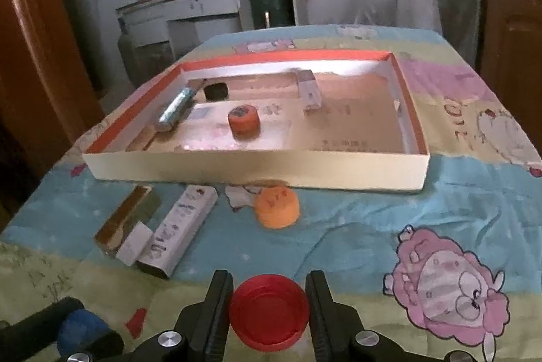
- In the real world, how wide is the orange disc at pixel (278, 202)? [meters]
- 0.029 meters
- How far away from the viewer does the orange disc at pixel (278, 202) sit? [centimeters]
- 20.5 centimeters
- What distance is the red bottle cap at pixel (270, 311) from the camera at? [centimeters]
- 11.4 centimeters
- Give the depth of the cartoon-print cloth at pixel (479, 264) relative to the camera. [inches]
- 6.2 inches
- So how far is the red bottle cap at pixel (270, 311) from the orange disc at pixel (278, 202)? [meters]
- 0.099 meters
